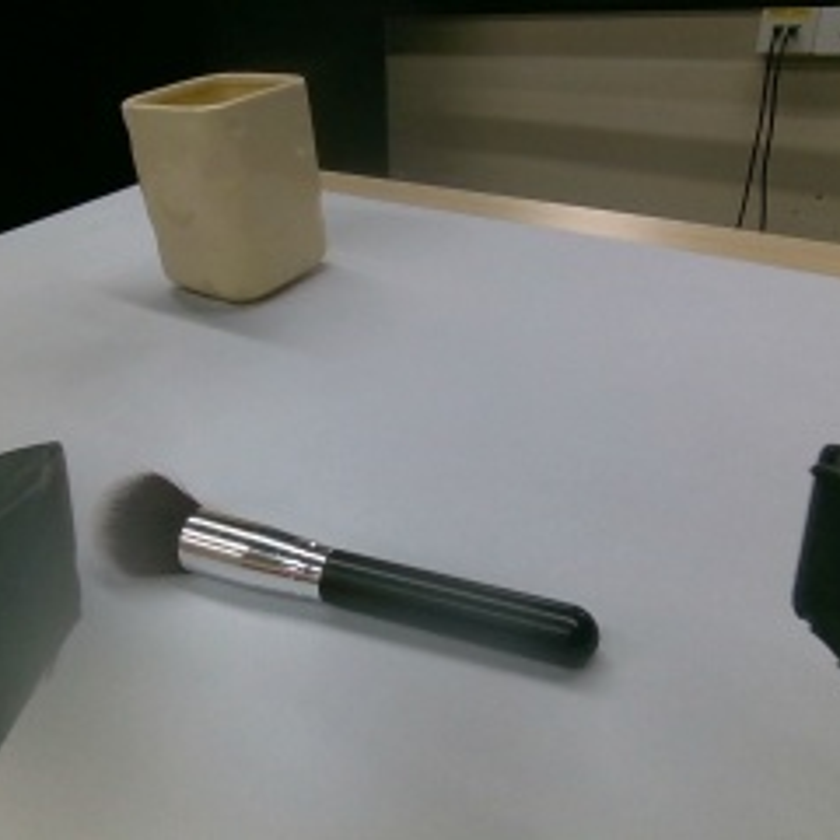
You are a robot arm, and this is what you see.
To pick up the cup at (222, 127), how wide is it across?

98 millimetres

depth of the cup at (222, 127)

376 millimetres

